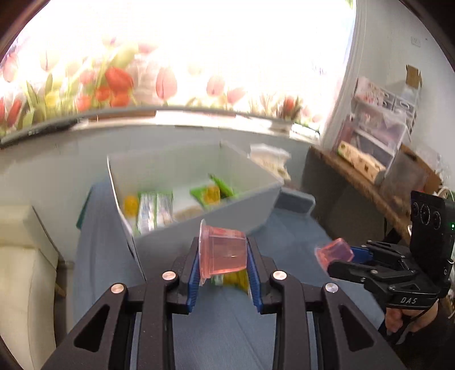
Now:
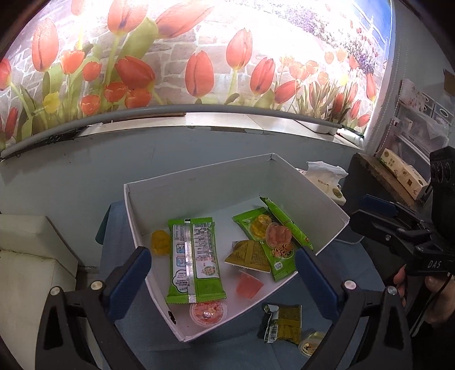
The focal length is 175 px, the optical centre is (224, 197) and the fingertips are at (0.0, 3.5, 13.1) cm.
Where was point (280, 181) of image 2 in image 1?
[228, 162]
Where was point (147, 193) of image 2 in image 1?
[124, 164]
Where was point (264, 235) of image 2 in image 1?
[213, 201]
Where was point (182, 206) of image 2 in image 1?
[150, 179]
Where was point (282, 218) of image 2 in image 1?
[227, 190]
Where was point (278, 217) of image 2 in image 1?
[225, 187]
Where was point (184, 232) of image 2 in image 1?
[150, 199]
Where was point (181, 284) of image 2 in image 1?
[144, 230]
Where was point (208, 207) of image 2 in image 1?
[170, 182]
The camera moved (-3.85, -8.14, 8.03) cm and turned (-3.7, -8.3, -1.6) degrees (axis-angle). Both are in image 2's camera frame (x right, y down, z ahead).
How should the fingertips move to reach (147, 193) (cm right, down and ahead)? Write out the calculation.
Match in image 1: (124, 164)
Lens distortion: too large to triangulate
Depth by eye ≈ 23.9 cm
Right of the camera ≈ -11.2 cm
Down from the camera ≈ -0.6 cm
From the fingertips = (right, down, depth) − fingertips = (-11.2, -0.6, 23.9) − (0.0, 3.5, 13.1) = (-11.2, -4.1, 10.8) cm
If I closed now, would that point be between the fingertips? no
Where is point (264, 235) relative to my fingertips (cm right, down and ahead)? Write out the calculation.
Match in image 1: (213, 201)
Lens distortion: small
Without the rotation = (213, 201) rotated by (3.7, 8.3, 1.6) degrees = (238, 190)
Shift in y = 190 − 235 = -45 px
Pixels from centre = 190 − 197 = -7 px
Depth = (focal length × move down − pixels from centre × move ahead) / shift = (175 × (-8.14) − (-7) × 8.03) / (-45) = (-1424.5 − (-56.21)) / (-45) = -1368.29 / (-45) = 30.4 cm
Right of the camera ≈ 7.1 cm
Down from the camera ≈ 6.7 cm
From the fingertips = (right, down, depth) − fingertips = (7.1, 6.7, 30.4) − (0.0, 3.5, 13.1) = (7.1, 3.2, 17.3) cm
If I closed now, would that point be between the fingertips? no
